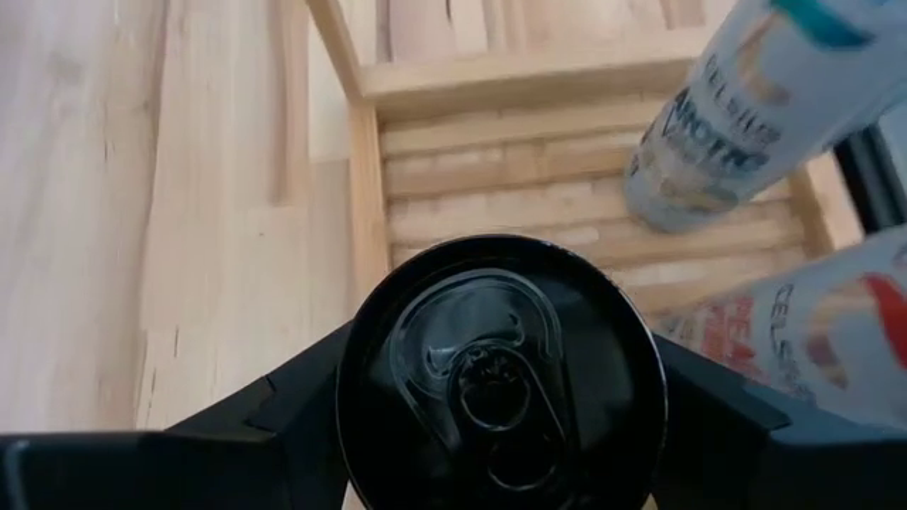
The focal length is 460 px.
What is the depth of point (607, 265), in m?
0.247
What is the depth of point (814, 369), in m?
0.125
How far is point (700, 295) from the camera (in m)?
0.240
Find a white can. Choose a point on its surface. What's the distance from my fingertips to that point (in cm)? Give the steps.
Where the fingertips would meet: at (494, 337), depth: about 10.9 cm
White can: at (798, 72), depth: about 13.0 cm
Ahead = object depth - fingertip depth = 13.0 - 10.9 = 2.1 cm
Right of the fingertips: about 8.9 cm
Down from the fingertips: about -7.1 cm
Straight-line distance = sqrt(ahead^2 + right^2 + down^2) = sqrt(2.1^2 + 8.9^2 + (-7.1)^2) = 11.6 cm
